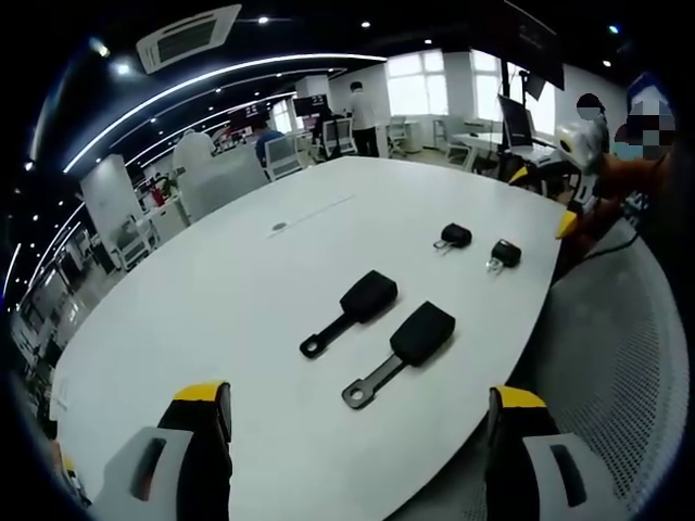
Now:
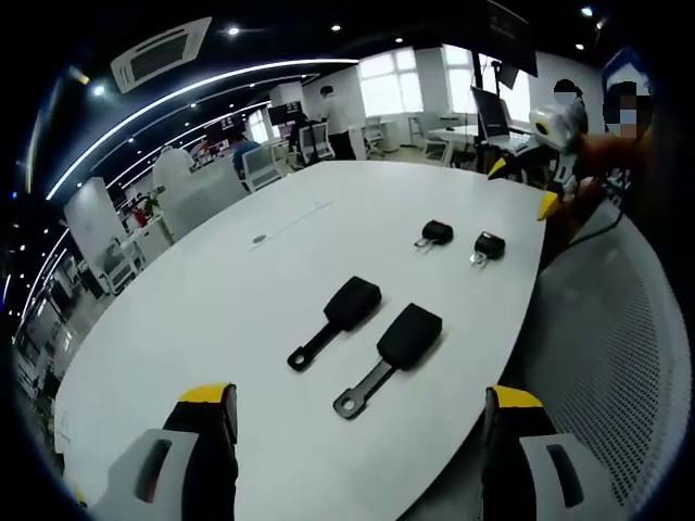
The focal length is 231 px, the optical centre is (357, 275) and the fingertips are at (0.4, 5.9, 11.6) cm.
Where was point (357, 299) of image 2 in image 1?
[374, 292]
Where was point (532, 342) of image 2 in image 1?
[541, 349]
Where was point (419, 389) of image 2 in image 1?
[428, 385]
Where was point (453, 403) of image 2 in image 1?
[459, 402]
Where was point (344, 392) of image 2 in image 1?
[354, 382]
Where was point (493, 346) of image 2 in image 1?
[503, 350]
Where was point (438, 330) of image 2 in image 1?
[450, 330]
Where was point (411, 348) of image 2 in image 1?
[423, 345]
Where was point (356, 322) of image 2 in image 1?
[371, 315]
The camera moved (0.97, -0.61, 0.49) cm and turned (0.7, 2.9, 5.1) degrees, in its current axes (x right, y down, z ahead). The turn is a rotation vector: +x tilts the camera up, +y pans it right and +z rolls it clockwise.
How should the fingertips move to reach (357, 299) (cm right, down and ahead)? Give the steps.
Same point in image 1: (374, 292)
Lens distortion: small
Without the rotation = (374, 292) rotated by (-0.7, -2.9, -5.1) degrees = (364, 294)
Disparity in x = 364 − 357 = 7 px, too small to triangulate
Depth ≈ 30.8 cm
Right of the camera = (x − centre x) × depth / focal length = (357 − 357) × 30.8 / 231 = 0.0 cm
Down from the camera = (y − centre y) × depth / focal length = (299 − 275) × 30.8 / 231 = 3.2 cm
Offset = (right, down, depth) − fingertips = (0.0, 3.2, 30.8) − (0.4, 5.9, 11.6) = (-0.4, -2.7, 19.2) cm
Between the fingers? no
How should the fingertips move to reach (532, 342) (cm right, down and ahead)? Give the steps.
Same point in image 1: (541, 349)
Lens distortion: too large to triangulate
Depth ≈ 23.7 cm
Right of the camera ≈ 23.8 cm
Down from the camera ≈ 9.1 cm
Offset = (right, down, depth) − fingertips = (23.8, 9.1, 23.7) − (0.4, 5.9, 11.6) = (23.4, 3.2, 12.1) cm
Between the fingers? no
